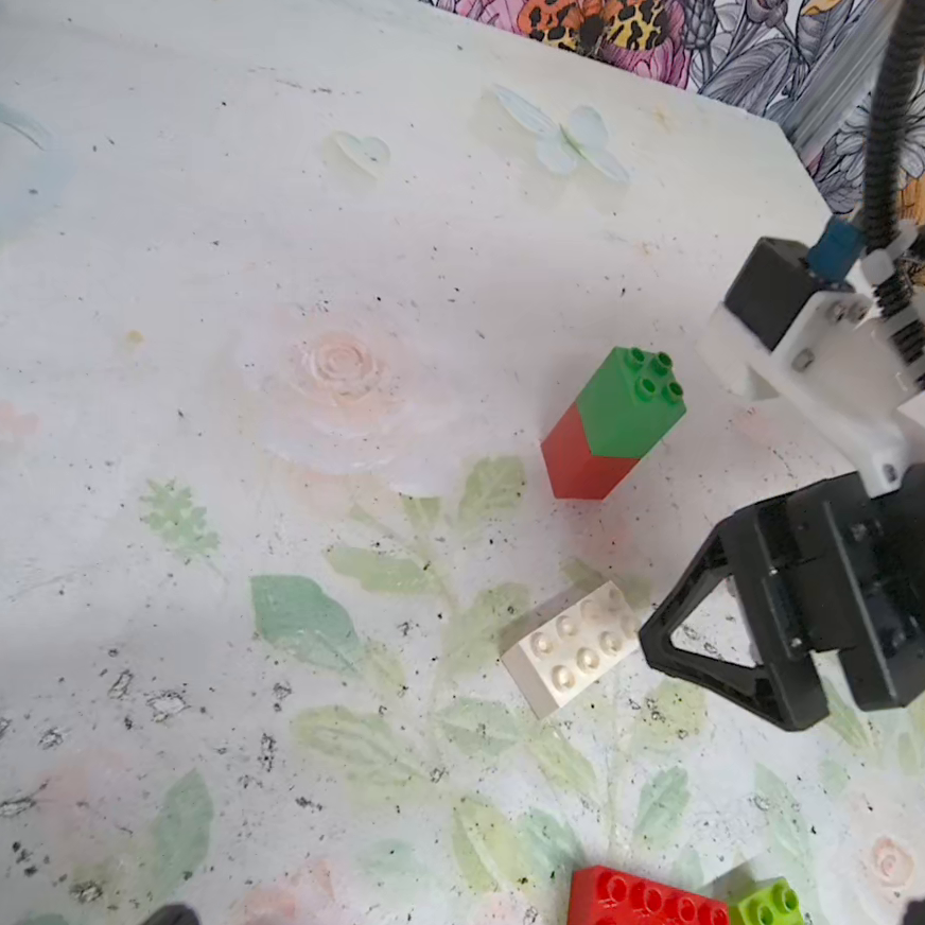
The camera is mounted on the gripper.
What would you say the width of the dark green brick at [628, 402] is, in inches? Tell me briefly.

The real-world width of the dark green brick at [628, 402] is close to 2.1 inches.

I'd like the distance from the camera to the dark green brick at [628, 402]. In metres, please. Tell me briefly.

From the viewpoint of this photo, the dark green brick at [628, 402] is 0.326 metres away.

